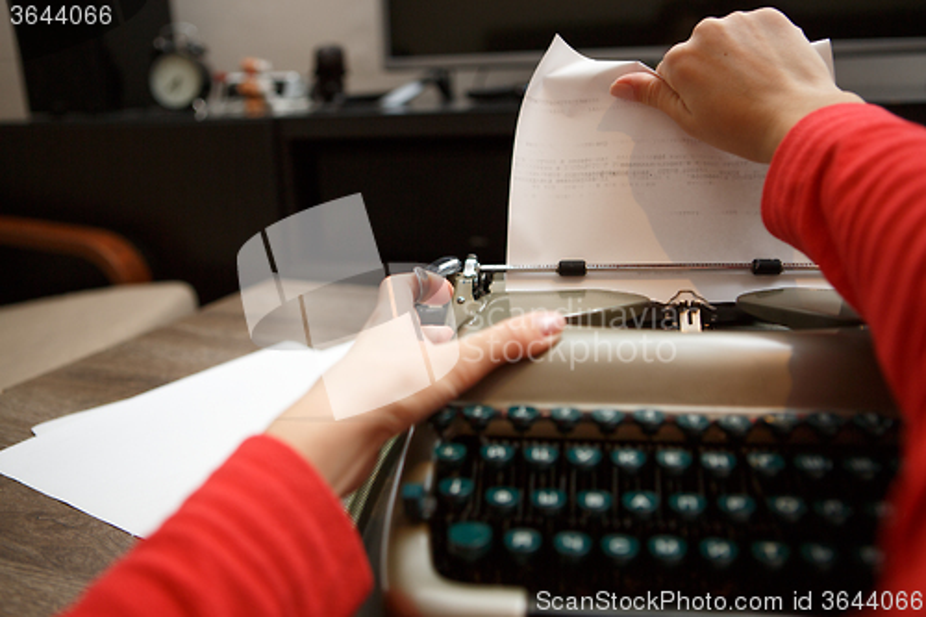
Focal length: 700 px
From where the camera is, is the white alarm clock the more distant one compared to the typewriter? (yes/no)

Yes

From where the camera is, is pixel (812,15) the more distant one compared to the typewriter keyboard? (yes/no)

Yes

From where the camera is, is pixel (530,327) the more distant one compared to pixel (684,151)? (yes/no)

No

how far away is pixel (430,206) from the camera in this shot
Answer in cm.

111.4 centimeters

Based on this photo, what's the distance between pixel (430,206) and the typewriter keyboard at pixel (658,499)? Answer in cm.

81.8 centimeters

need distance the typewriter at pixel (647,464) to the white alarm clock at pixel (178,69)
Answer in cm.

115.7 centimeters

